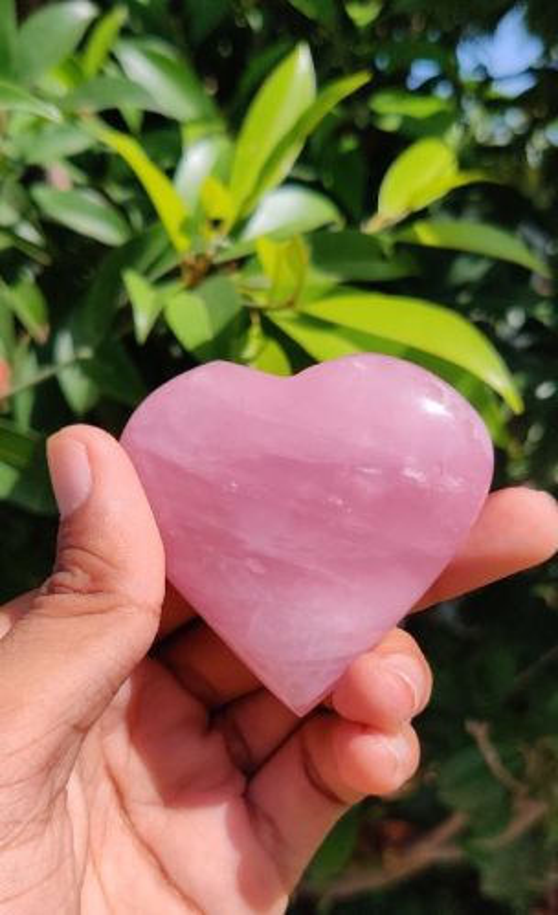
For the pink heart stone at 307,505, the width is 3 in.
